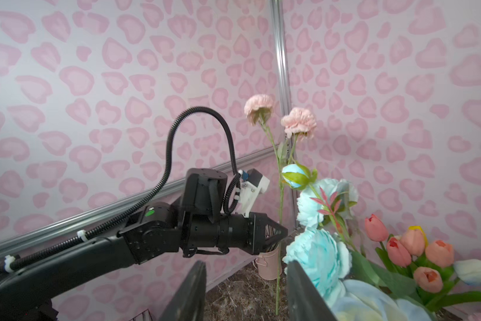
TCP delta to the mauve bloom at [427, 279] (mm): right 286, down 209 and forward 137
